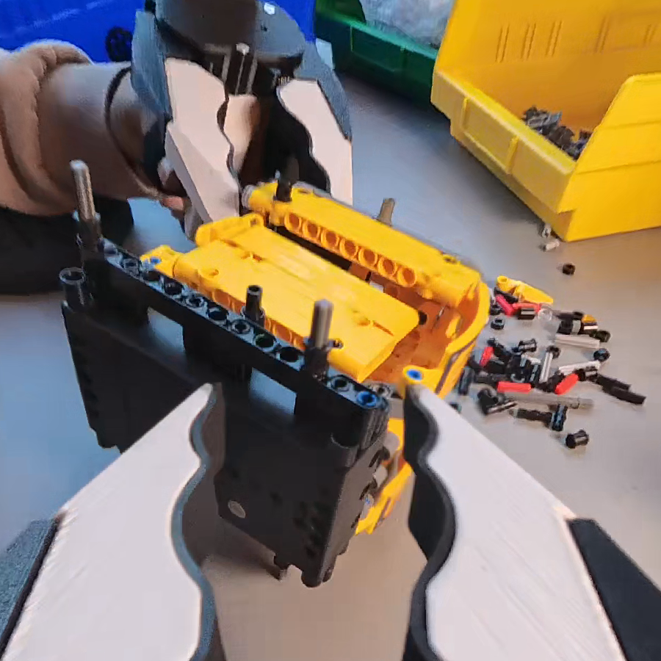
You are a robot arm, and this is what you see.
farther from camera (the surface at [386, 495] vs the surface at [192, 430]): the surface at [386, 495]
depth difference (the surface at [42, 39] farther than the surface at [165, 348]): 18 in
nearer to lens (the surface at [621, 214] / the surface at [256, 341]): the surface at [256, 341]
